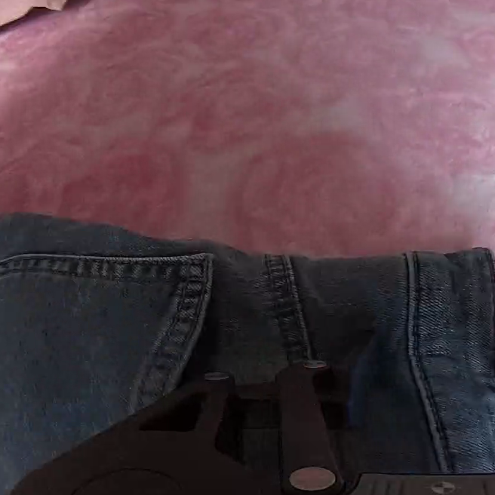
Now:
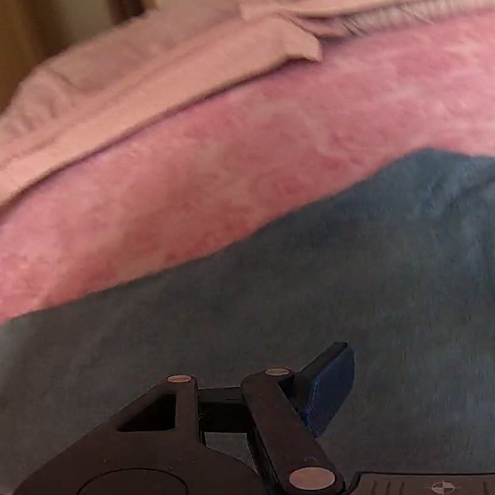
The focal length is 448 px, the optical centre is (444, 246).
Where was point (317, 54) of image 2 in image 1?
[62, 5]
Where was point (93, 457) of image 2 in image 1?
on the gripper
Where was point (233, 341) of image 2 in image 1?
out of view
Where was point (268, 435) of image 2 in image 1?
on the gripper
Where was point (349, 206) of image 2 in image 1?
out of view
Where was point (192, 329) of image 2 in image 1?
out of view
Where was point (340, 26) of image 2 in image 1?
out of view
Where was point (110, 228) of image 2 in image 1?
out of view
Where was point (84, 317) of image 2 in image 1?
out of view
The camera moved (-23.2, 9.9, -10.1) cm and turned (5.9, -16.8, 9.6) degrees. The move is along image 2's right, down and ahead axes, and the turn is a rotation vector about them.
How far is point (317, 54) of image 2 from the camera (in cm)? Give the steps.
Match in image 1: (62, 5)
Lens distortion: too large to triangulate
Depth by eye ≈ 63.2 cm
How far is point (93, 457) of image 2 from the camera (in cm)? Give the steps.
Match in image 1: it moves with the camera, so can't triangulate
Depth by eye ≈ 5.0 cm
